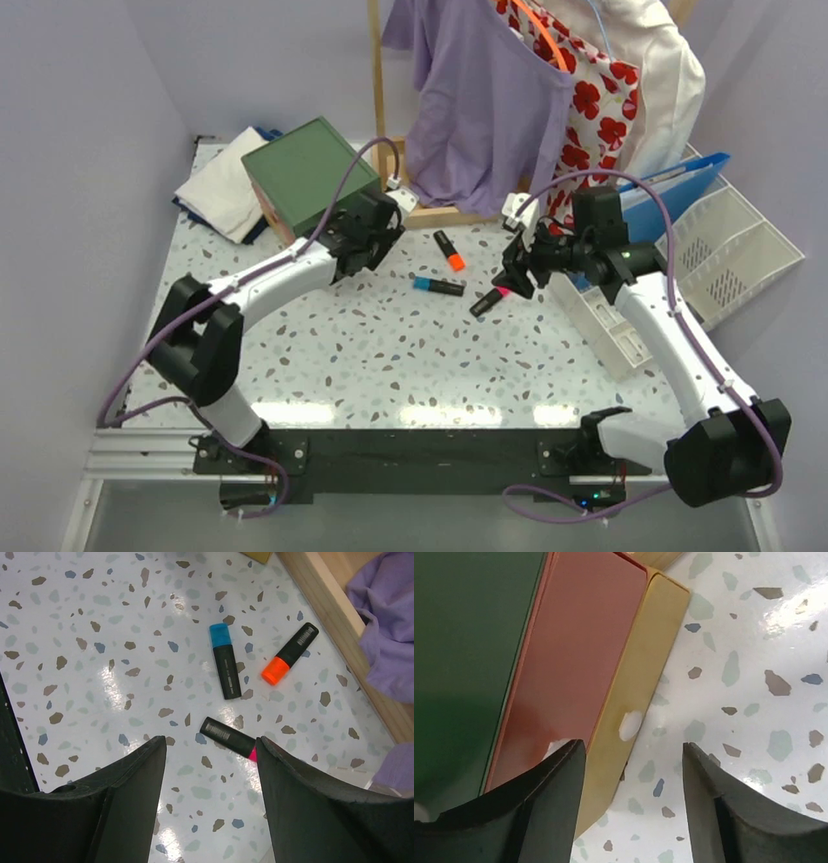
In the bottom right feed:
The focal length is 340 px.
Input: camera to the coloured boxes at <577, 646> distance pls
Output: Around 132 mm.
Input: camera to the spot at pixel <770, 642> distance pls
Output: Around 210 mm.
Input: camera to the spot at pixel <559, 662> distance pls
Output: Around 127 mm.
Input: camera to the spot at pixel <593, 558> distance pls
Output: Around 118 mm.
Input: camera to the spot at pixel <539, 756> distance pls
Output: Around 146 mm.
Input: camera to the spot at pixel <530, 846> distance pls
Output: Around 83 mm.
